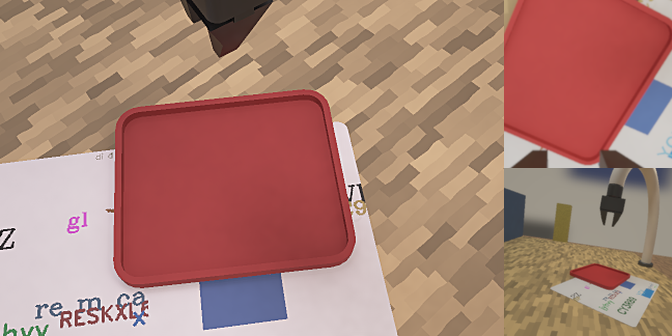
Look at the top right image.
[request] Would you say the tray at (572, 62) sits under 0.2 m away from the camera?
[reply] no
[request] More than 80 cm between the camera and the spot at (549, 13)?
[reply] no
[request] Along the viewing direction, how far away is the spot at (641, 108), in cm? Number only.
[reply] 37.2
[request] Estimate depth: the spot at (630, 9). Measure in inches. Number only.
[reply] 12.8
